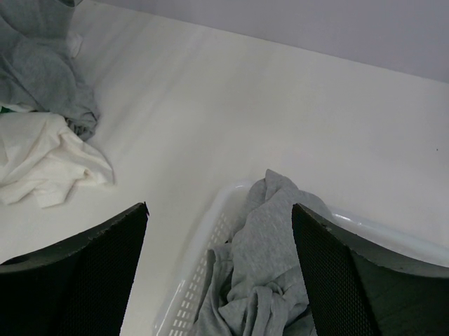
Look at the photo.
Prompt: Need to move the gripper away from the white cloth seen at 44,157 — which way sideways should it go?
Response: right

Prompt: Does pushing the gripper 6.8 inches ahead make its fingertips overshoot the white cloth seen at 44,157? Return a boolean.
Response: false

Prompt: which way does the white basket seen at 175,318 need to move to get to the white cloth seen at 44,157? left or right?
Response: left

